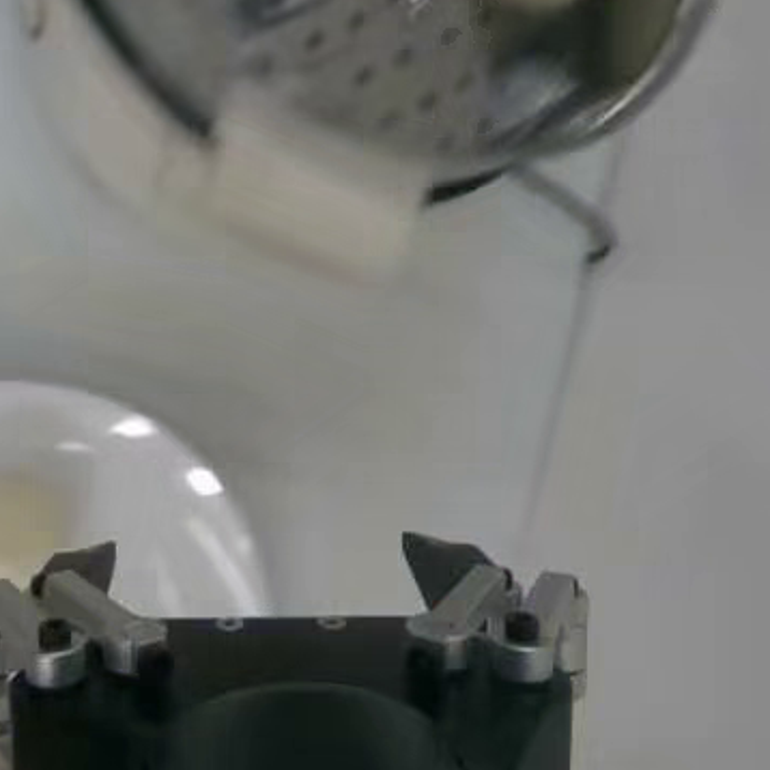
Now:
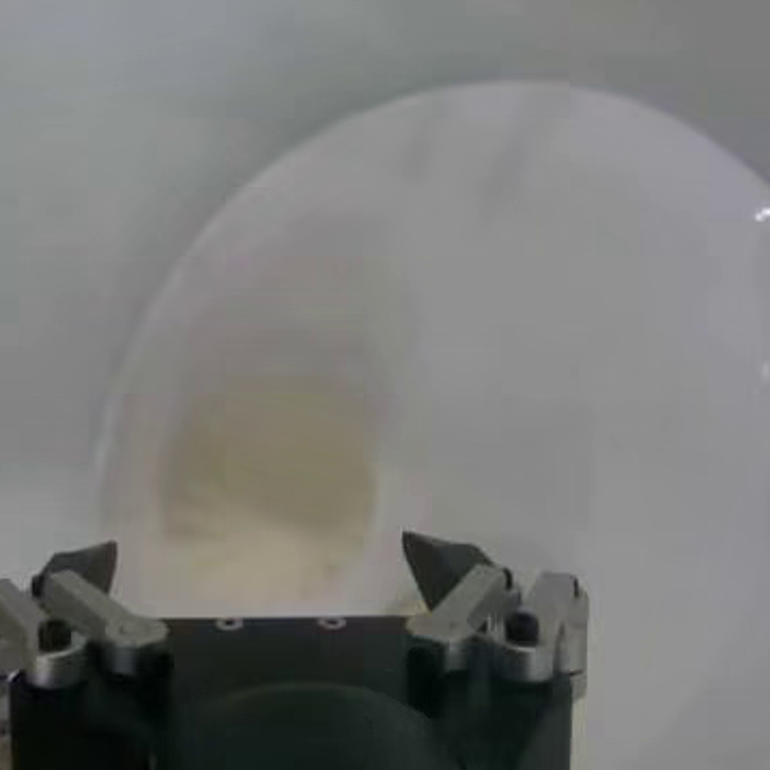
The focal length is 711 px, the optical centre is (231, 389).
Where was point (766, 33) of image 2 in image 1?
[221, 347]
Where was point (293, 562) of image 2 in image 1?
out of view
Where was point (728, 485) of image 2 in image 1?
hidden
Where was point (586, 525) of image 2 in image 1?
hidden
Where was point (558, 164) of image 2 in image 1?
[57, 430]
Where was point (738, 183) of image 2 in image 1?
[181, 449]
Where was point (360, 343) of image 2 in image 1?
out of view
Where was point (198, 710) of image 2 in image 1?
on the gripper
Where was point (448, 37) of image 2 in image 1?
out of view
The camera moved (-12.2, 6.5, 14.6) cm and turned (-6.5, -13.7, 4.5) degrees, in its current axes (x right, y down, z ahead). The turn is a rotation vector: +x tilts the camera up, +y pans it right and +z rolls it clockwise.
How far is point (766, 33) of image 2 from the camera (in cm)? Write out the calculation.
Match in image 1: (221, 347)
Lens distortion: too large to triangulate
Depth: about 28.5 cm
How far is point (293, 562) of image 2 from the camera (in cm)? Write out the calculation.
Match in image 1: out of view, so can't triangulate
Depth: about 27.4 cm
